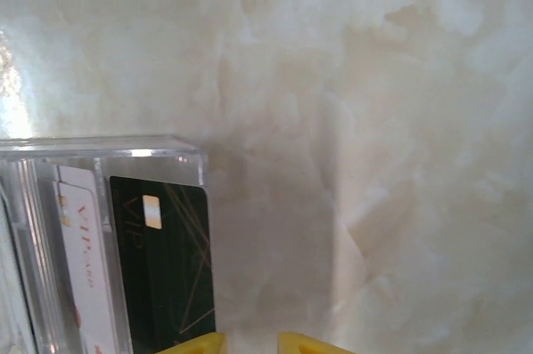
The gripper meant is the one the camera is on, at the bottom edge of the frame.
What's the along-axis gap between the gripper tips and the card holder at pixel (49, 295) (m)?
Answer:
0.030
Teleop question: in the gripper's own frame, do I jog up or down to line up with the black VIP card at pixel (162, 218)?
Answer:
up
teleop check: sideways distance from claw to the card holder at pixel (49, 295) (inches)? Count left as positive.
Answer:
2.8
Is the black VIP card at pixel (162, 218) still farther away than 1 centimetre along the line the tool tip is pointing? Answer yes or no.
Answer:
Yes
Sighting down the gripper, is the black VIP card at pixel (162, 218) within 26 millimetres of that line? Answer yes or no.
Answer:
No
